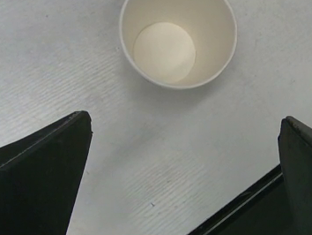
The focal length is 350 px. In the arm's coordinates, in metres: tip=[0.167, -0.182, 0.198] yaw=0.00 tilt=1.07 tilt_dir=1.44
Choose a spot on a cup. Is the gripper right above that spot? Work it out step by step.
Cup: at (177, 30)
Where the gripper would land: (145, 132)
Error right in the image: about 0.028 m
Error up in the image: about 0.101 m
Image right, in the arm's axes = (cos(yaw), sin(yaw)) = (cos(0.00), sin(0.00)) = (1.000, 0.000)
Image up, in the arm's axes = (-sin(yaw), cos(yaw)) = (0.000, 1.000)
Move = error right * image right + error up * image up = 0.028 * (1.000, 0.000) + 0.101 * (0.000, 1.000) = (0.028, 0.101) m
Goal = tip + move = (0.167, -0.182) + (0.028, 0.101) = (0.195, -0.081) m
Length of the move = sqrt(0.028^2 + 0.101^2) = 0.105 m
Lined up (within 0.02 m)? 0.105 >= 0.02, so no
